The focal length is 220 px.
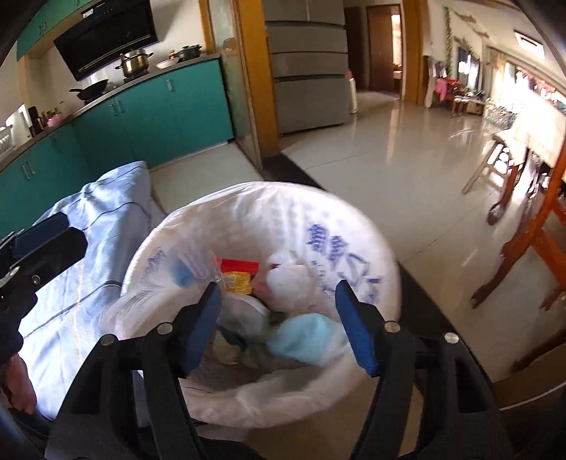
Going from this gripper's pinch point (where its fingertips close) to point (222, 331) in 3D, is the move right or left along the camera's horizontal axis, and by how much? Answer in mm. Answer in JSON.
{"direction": "left", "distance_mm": 74}

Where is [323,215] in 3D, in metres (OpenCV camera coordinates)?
(0.053, -0.017, 0.263)

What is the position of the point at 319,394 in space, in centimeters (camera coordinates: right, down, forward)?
(2.6, 10.8, 11.2)

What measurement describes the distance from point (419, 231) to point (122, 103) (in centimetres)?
203.0

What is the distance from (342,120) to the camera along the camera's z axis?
1.768 metres

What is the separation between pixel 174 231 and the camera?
0.848ft

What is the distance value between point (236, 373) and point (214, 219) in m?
0.209

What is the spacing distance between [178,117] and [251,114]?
71.0 centimetres

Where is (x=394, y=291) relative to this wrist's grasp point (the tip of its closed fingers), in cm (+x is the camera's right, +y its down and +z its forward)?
(9.6, 1.6, 3.3)

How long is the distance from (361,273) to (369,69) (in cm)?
473.7

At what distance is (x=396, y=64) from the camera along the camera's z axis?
3227 mm

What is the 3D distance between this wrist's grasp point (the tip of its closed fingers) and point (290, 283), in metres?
0.158

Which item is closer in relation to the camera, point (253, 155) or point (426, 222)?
point (426, 222)

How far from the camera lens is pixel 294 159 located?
138.7cm

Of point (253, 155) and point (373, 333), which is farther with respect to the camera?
point (253, 155)

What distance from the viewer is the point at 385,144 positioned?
1.520 m

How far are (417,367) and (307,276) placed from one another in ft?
0.756

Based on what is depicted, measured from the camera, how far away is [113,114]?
1084mm

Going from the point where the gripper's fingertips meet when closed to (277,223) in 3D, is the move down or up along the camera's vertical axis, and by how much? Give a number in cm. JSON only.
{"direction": "up", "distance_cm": 4.5}

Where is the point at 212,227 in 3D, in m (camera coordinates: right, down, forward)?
(-0.095, -0.003, 0.294)

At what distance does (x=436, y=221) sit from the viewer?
877 millimetres

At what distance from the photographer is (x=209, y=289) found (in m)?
0.107

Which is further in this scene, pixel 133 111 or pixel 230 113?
pixel 230 113

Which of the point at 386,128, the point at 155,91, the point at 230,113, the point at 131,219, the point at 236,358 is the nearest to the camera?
the point at 236,358

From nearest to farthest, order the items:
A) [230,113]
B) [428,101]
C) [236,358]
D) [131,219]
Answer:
[236,358] → [131,219] → [230,113] → [428,101]

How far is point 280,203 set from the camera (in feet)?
0.966

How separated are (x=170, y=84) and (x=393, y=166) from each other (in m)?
1.678
